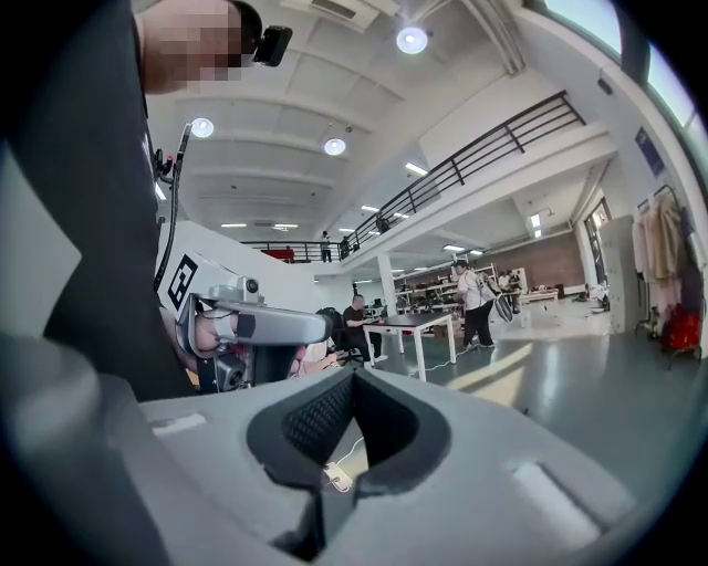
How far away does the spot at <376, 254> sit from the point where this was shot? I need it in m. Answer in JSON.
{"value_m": 4.43}
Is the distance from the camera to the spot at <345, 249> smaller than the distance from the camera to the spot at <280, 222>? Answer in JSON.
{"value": true}
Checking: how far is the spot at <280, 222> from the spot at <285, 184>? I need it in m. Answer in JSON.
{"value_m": 2.31}
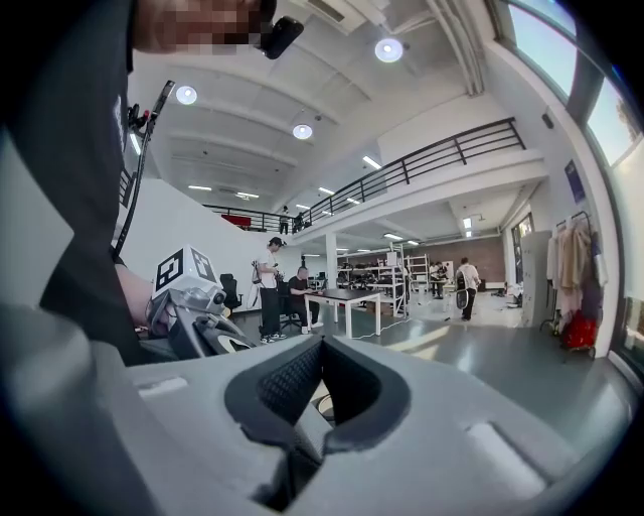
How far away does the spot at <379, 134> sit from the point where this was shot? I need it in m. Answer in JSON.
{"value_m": 3.22}
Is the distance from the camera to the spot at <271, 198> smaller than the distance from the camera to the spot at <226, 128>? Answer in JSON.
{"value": false}
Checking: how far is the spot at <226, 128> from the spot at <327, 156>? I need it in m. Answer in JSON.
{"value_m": 3.57}
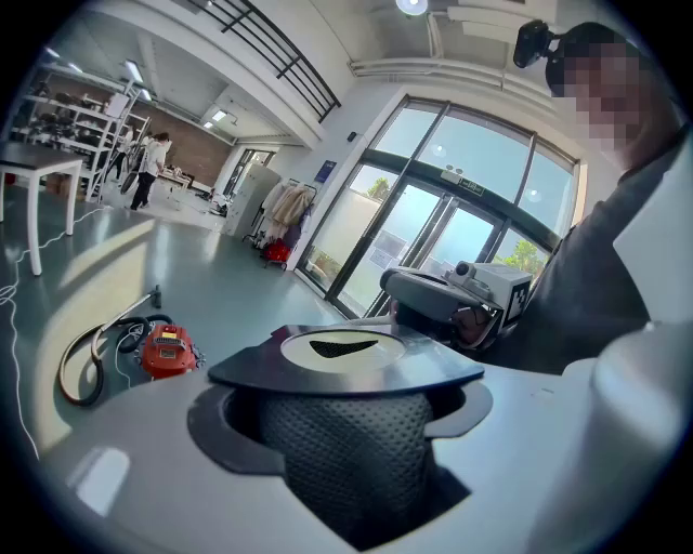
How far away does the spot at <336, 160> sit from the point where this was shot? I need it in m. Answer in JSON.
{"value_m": 2.44}
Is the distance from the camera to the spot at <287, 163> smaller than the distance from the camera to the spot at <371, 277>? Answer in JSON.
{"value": false}
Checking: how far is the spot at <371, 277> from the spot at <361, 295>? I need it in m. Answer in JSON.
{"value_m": 0.31}
